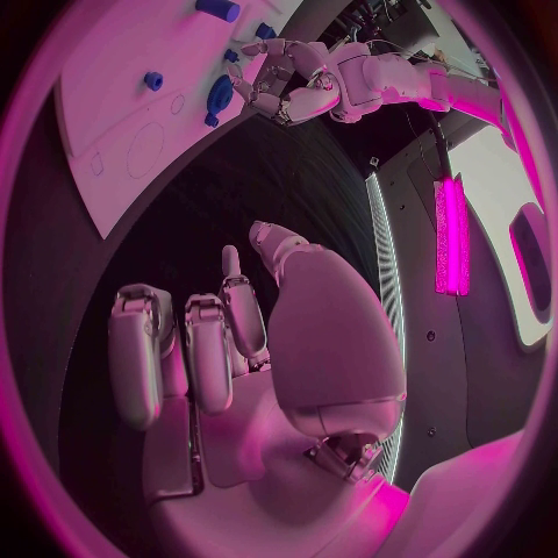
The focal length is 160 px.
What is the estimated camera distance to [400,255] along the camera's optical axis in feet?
5.163

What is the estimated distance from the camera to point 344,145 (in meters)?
2.273

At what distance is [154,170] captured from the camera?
16.7cm

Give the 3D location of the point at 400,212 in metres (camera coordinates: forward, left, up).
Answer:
(1.738, -1.767, 0.744)

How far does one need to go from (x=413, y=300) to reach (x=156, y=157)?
198.3cm

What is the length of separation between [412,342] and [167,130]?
1892 millimetres

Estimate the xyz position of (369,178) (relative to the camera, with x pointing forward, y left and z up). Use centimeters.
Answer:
(256.7, -185.7, 158.5)

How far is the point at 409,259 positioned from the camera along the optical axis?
1.438 m

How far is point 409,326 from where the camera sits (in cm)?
121.4

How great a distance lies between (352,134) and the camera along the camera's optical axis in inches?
82.51

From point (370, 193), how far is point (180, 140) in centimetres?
309.6

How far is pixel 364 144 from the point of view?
7.116 ft

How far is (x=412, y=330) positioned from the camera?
1.175 m

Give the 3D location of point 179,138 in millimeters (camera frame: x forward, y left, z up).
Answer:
(180, 150, 173)

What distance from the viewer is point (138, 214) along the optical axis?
195mm

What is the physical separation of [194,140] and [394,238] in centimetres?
230.5

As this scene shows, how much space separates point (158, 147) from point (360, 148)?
10.502ft

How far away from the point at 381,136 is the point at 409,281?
215.6cm
